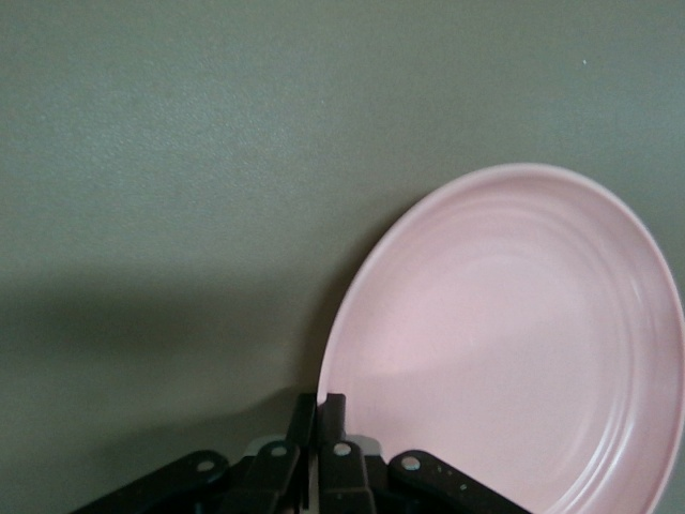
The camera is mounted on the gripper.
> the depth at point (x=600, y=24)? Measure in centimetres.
Its depth is about 22.1 centimetres.
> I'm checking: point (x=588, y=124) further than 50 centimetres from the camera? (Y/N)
N
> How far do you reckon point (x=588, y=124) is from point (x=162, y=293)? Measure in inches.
It's about 9.0 inches.
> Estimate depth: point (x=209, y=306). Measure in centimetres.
Looks like 15.7 centimetres.
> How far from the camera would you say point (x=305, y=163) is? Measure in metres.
The depth is 0.167 metres.
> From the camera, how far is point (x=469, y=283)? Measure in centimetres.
Maybe 18.8 centimetres.
